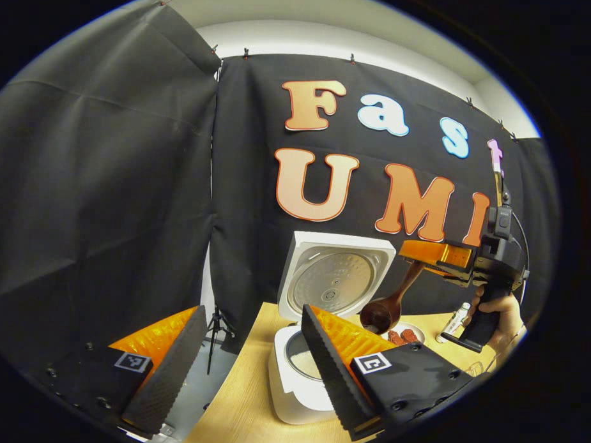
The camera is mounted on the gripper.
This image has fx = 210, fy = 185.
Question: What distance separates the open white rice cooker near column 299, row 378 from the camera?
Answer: 27.5 cm

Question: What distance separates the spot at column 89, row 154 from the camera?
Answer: 22.9 cm

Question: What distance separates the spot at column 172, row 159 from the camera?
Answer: 53.3 cm

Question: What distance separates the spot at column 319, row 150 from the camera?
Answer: 76.7 cm

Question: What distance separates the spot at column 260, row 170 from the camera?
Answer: 84.6 cm

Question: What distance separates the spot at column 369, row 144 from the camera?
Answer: 73.6 cm

